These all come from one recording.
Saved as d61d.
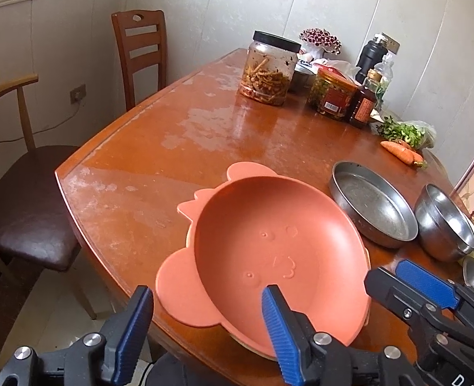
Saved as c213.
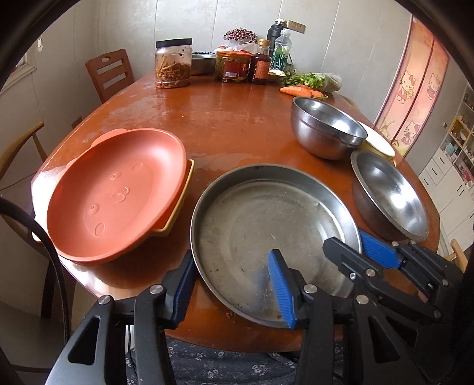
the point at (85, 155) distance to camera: 145mm
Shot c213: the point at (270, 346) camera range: 95mm
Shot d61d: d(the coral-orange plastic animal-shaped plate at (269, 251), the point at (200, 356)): 92mm
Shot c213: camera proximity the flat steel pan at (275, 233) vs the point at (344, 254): the point at (344, 254)
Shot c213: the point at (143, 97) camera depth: 331mm
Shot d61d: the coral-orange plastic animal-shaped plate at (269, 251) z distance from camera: 185mm
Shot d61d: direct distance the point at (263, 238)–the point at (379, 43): 908mm
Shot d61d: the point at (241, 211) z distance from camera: 199mm
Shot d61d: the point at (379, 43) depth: 670mm
